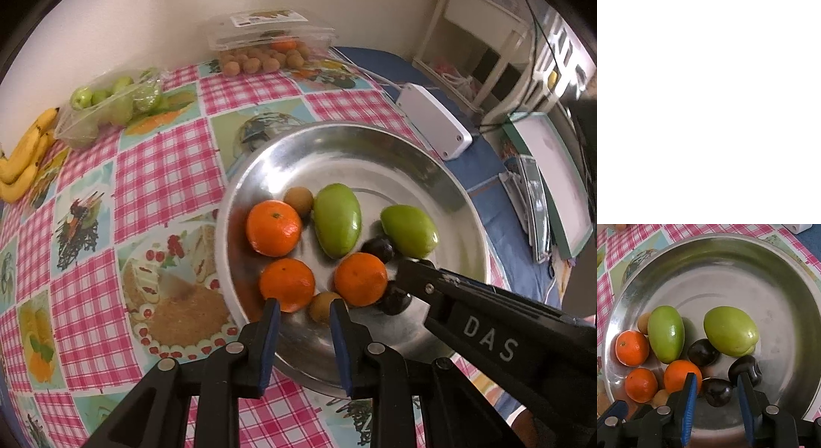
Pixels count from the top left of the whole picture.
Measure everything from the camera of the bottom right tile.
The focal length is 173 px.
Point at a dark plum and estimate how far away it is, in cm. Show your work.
Pixel: (718, 392)
Edges: (701, 390), (732, 395)
Apparent size = √((732 - 701)² + (395 - 390)²) = 31 px
Physical size ≈ 2.6 cm
Distance from the camera = focal length · physical size / apparent size = 173 · 2.6 / 31 = 14.5 cm
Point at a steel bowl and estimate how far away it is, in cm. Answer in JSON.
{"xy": [716, 237], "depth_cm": 16.2}
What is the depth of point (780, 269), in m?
0.145
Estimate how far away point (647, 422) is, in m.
0.068
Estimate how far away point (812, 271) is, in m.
0.158
